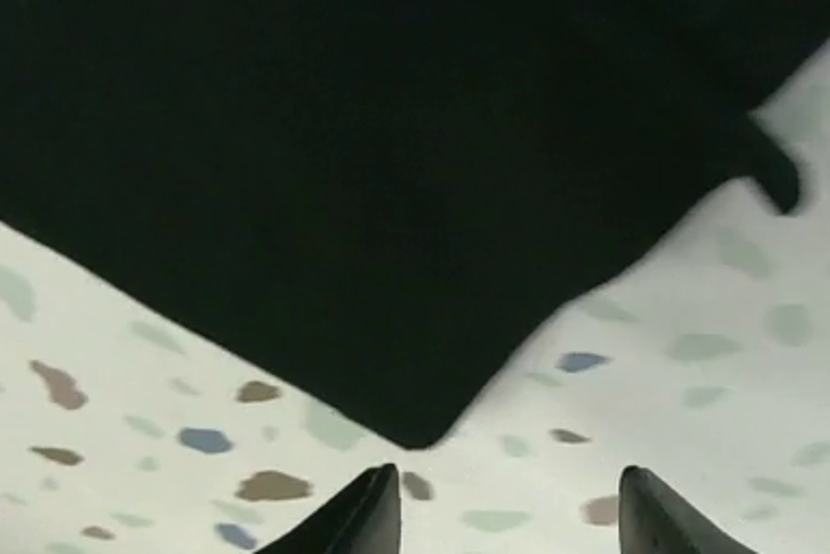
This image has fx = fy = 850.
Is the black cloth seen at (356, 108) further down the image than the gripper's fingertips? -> No.
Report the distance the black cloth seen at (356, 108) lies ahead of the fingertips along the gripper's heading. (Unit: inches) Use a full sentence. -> In the gripper's forward direction, the gap from the tips to the black cloth seen at (356, 108) measures 2.1 in.
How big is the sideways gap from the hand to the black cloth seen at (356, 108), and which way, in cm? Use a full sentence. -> The lateral offset of the black cloth seen at (356, 108) from the gripper fingertips is 2.7 cm left.
